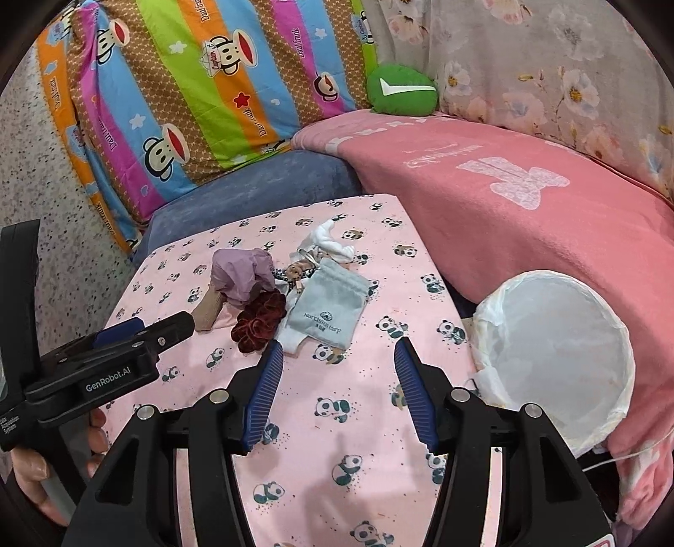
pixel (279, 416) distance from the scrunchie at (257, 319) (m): 0.110
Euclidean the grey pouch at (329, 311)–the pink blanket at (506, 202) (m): 0.355
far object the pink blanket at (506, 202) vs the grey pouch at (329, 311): pink blanket
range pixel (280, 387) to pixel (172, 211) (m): 0.800
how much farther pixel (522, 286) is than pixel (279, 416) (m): 0.052
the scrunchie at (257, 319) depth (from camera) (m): 0.285
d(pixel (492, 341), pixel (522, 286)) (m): 0.111
